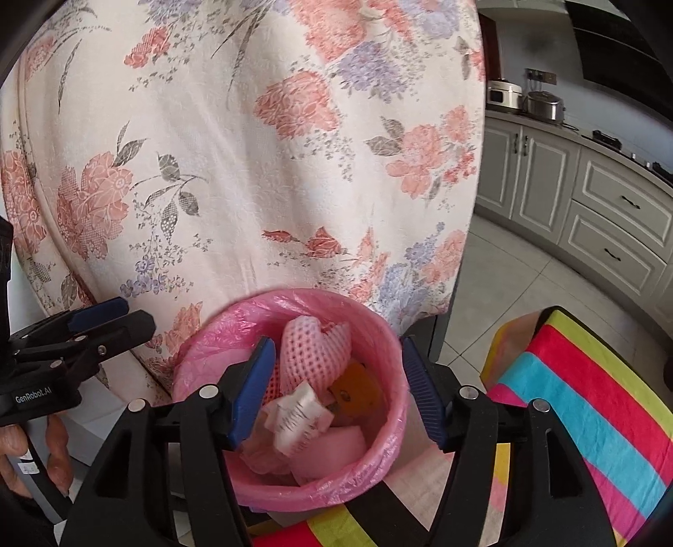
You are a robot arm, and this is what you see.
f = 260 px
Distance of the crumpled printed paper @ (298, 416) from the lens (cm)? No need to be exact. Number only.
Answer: 23
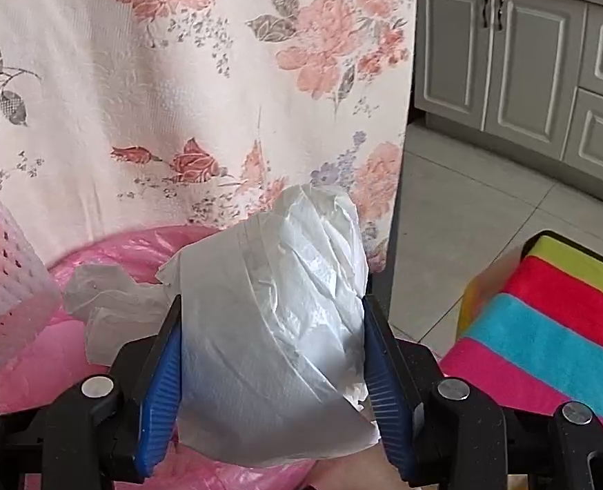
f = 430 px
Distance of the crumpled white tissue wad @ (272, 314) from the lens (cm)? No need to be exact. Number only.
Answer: 10
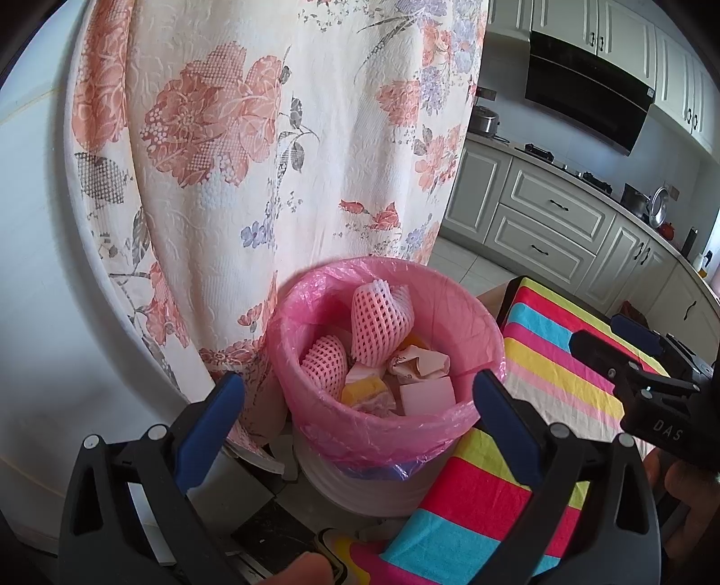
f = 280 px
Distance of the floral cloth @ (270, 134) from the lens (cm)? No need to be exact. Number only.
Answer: 16
